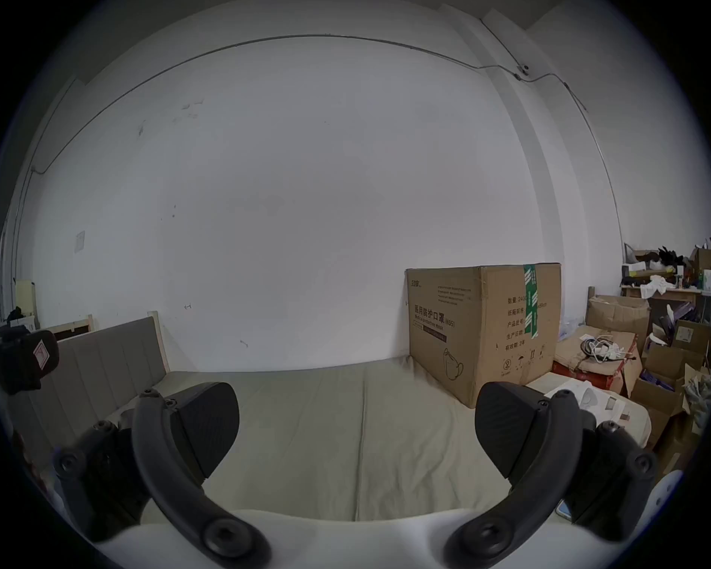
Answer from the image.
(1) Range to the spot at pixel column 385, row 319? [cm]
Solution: It's roughly 115.9 cm from the lens.
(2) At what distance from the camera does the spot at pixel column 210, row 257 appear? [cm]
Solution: The depth is 98.2 cm.
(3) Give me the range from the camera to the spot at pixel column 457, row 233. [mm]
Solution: Approximately 1198 mm.
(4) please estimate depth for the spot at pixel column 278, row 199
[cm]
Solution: It's about 103.7 cm away.
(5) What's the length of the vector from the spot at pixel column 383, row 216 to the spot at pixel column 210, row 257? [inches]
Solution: My estimate is 38.6 in.
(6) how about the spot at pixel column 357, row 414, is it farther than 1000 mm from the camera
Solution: no
